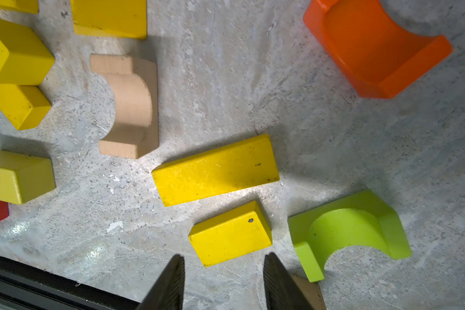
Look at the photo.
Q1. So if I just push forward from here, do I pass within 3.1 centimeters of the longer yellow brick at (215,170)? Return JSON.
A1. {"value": true}

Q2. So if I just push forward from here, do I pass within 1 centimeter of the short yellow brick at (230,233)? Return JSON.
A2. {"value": false}

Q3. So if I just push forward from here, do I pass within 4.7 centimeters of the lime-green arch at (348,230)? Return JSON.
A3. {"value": false}

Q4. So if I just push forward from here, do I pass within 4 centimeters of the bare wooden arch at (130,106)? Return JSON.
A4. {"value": false}

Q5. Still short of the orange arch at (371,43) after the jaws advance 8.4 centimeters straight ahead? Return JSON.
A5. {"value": false}

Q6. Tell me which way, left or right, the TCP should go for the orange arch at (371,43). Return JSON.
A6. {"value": "right"}

